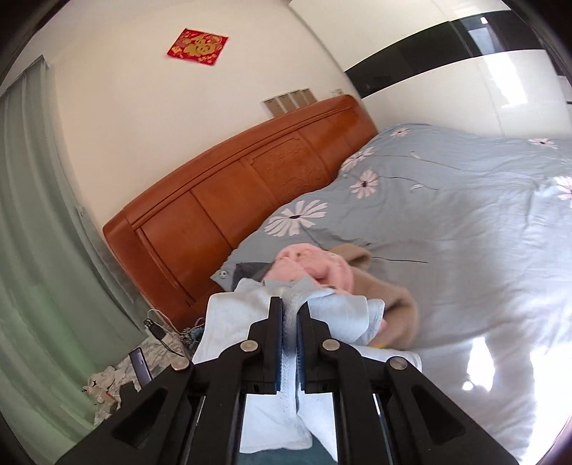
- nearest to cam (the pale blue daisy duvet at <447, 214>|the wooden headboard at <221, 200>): The pale blue daisy duvet
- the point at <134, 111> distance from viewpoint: 82.2 cm
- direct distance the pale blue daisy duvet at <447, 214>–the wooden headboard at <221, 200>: 86.6 cm
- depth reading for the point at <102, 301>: 73.3 cm
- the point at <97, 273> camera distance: 73.2 cm
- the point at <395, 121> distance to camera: 146.0 cm
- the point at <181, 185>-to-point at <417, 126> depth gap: 25.1 cm
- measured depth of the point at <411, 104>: 125.6 cm
